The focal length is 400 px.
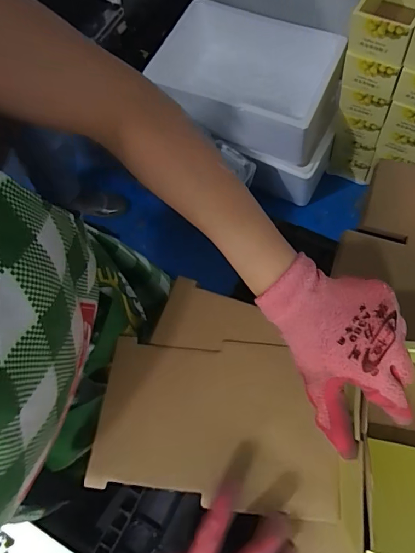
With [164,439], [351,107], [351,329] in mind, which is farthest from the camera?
[351,107]

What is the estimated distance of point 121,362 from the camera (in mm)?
422

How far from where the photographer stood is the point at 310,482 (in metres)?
0.352

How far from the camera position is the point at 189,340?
16.18 inches

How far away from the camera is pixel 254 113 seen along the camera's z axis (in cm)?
105.6

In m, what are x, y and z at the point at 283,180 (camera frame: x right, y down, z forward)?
(0.268, -0.331, 1.280)

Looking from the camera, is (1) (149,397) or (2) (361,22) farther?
(2) (361,22)

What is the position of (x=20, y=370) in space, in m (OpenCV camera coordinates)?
(-0.081, 0.040, 0.205)

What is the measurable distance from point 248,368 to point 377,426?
0.126 metres

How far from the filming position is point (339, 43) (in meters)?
1.157

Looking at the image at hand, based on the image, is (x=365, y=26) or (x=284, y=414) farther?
(x=365, y=26)

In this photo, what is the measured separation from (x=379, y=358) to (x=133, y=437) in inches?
9.70

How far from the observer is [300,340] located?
10.92 inches

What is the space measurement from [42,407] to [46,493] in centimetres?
31.2

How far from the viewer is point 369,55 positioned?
2.882 feet

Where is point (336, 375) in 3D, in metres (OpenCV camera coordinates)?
(0.088, 0.063, 0.262)

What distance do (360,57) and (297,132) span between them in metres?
0.250

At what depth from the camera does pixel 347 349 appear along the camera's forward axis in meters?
0.254

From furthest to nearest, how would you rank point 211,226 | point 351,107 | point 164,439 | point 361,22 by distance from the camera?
point 351,107 → point 361,22 → point 164,439 → point 211,226

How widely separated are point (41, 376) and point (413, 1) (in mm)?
1188

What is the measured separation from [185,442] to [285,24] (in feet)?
4.402

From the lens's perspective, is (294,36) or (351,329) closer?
(351,329)

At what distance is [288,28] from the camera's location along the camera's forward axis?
1.237 meters
